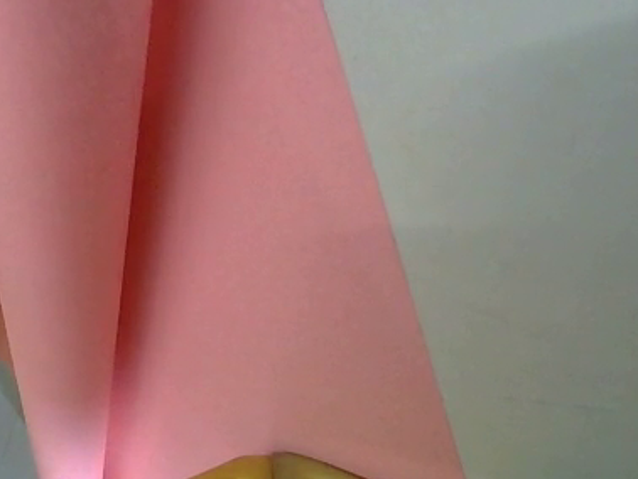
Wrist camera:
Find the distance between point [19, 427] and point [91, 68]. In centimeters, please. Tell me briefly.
Approximately 12.1cm.

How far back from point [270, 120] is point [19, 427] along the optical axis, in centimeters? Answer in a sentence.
I'd say 8.7cm.

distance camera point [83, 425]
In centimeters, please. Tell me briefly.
11.0cm, roughly.

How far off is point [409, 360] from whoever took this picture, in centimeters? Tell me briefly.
Maybe 7.1cm.

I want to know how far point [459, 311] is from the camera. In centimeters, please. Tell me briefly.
Roughly 6.5cm.

